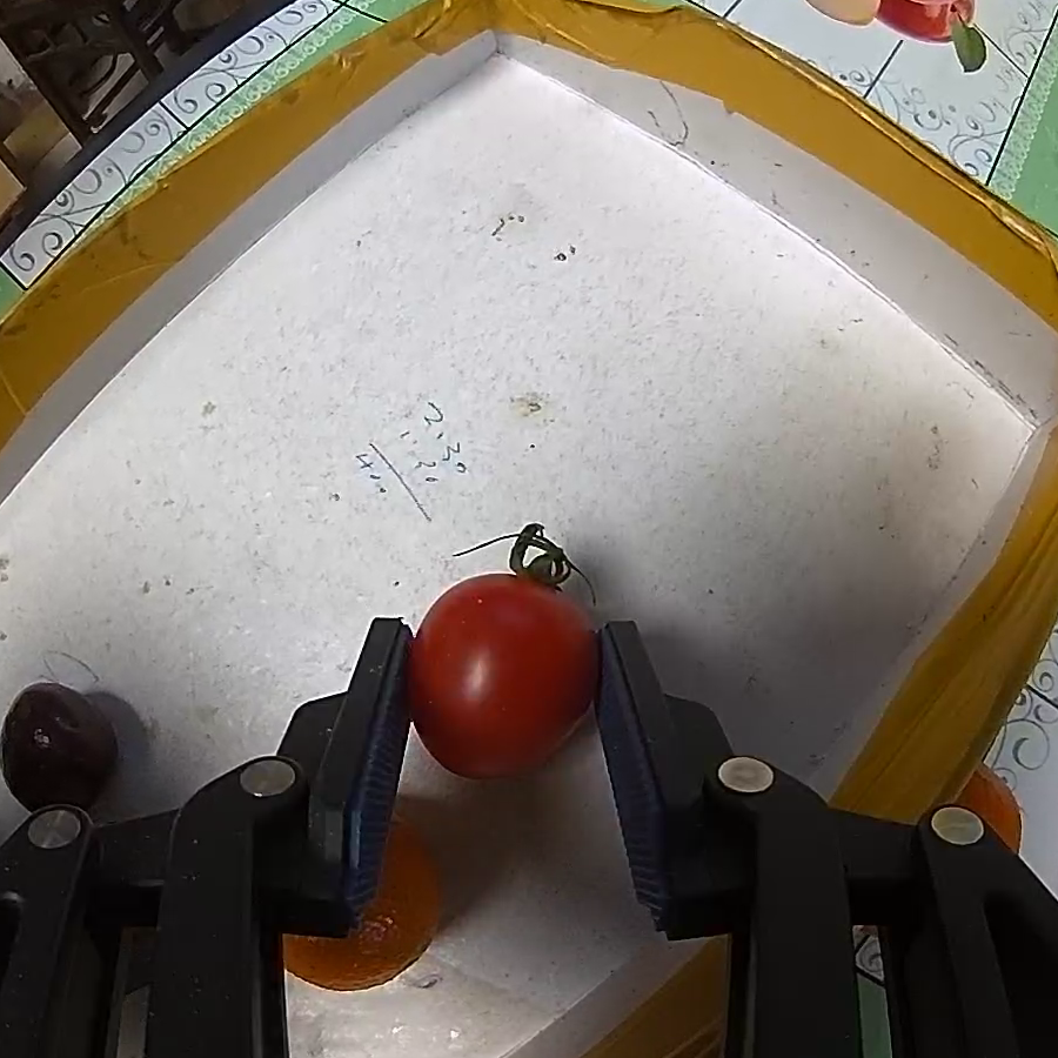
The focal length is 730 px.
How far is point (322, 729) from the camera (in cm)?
9.2
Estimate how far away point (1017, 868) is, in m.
0.055
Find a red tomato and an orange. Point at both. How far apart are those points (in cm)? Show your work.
Red tomato: at (501, 665), depth ≈ 10.4 cm
Orange: at (396, 926), depth ≈ 9.5 cm
Difference in the image plane ≈ 4.6 cm
Depth difference = 10.4 − 9.5 = 0.9 cm
Straight-line distance = √(difference in the image plane² + depth difference²) = √(4.6² + 0.9²) = 4.7 cm
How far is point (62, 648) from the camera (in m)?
0.147
